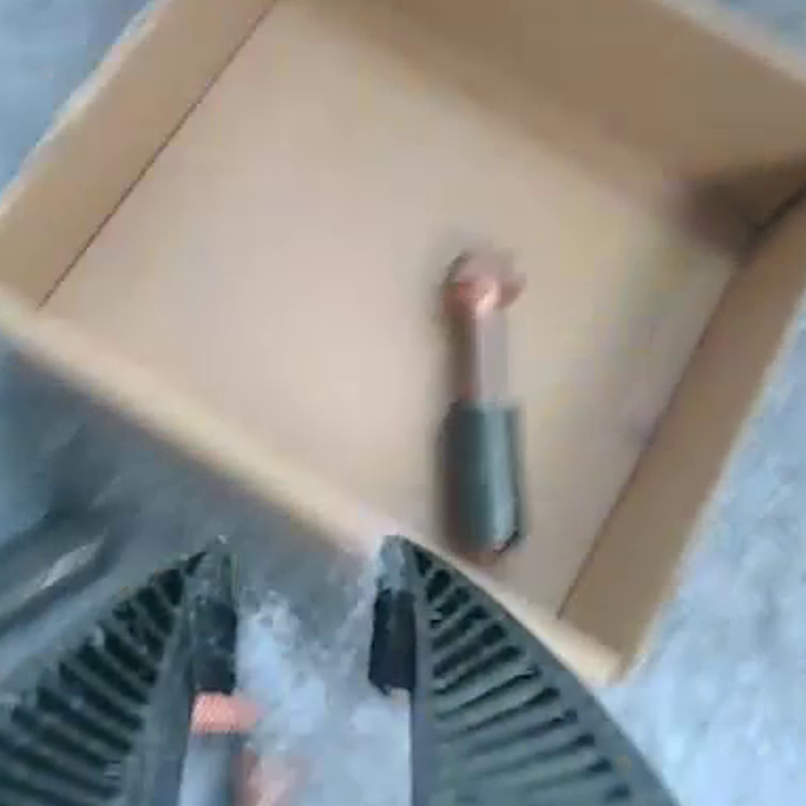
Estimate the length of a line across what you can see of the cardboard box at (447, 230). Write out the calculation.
Actual size ≈ 15.7 cm
Opposite edges: (116, 45), (752, 402)
Size in pixels = sqrt((752 - 116)^2 + (402 - 45)^2) = 729 px
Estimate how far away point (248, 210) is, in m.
0.252
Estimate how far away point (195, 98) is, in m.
0.255
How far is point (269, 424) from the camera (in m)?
0.237
